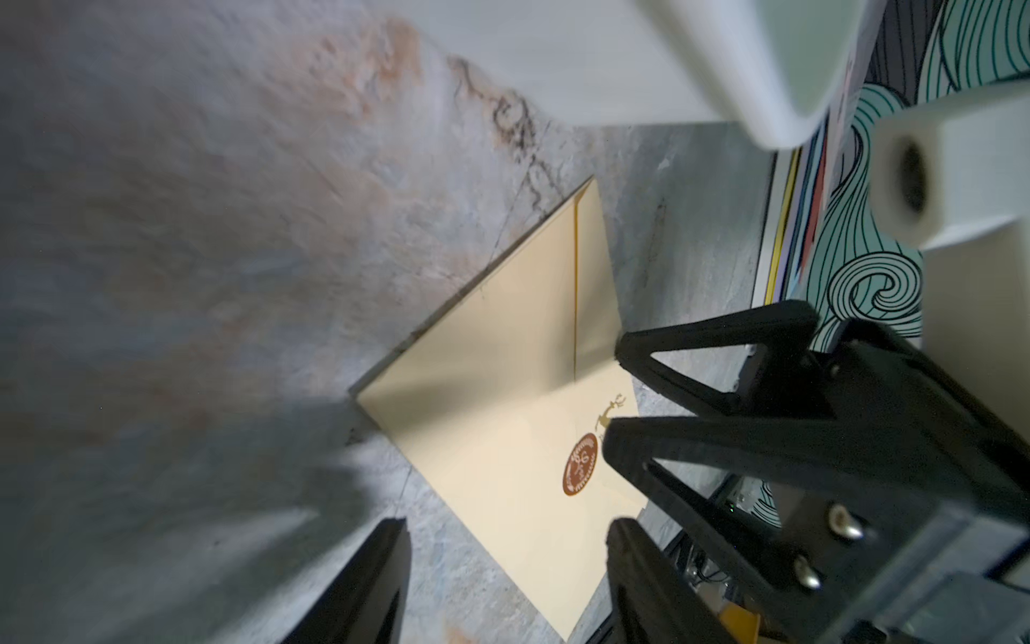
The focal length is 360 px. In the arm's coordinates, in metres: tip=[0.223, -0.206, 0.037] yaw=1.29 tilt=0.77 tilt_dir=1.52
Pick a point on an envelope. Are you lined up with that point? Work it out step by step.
Envelope: pixel (495, 403)
Going straight down, the gripper lands at: (441, 471)
Error right in the picture ≈ 0.023 m
Error up in the picture ≈ 0.014 m
Picture right, in the arm's axes = (cos(yaw), sin(yaw)) = (cos(1.29), sin(1.29)) = (0.277, 0.961)
Picture up, in the arm's axes = (-sin(yaw), cos(yaw)) = (-0.961, 0.277)
Move = error right · picture right + error up · picture up = 0.023 · (0.277, 0.961) + 0.014 · (-0.961, 0.277) = (-0.007, 0.026) m
New position = tip + move = (0.223, -0.206) + (-0.007, 0.026) = (0.216, -0.180) m
Length of the move = √((-0.007)² + 0.026²) = 0.027 m
Lined up (within 0.02 m)? 0.027 ≥ 0.02, so no
